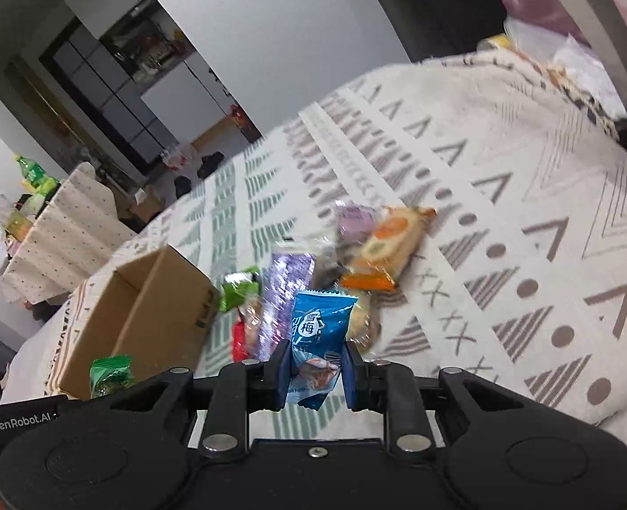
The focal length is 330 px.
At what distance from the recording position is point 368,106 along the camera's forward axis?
0.506 metres

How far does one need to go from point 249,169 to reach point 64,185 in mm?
757

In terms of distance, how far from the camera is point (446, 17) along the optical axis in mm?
471

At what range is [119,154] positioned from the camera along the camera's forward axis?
9.678 feet

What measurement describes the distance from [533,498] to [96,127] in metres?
3.754

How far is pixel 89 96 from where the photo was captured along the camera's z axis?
2.466 m

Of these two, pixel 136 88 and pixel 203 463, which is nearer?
pixel 203 463

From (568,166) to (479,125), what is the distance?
132 millimetres

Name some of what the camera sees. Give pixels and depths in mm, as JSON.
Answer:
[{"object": "blue packet", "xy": [317, 331], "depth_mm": 137}]

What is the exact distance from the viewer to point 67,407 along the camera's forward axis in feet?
0.319

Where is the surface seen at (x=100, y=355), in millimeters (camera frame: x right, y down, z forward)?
(-286, 132, 359)

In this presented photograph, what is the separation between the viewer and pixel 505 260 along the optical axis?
0.224 m

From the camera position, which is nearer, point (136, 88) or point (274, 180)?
point (274, 180)

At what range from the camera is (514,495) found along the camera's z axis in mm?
35

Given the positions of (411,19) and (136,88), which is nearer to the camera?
(411,19)

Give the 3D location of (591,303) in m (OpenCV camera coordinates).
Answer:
(0.186, 0.030, 0.159)

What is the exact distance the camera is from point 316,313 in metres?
0.140

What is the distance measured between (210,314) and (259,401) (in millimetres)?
308
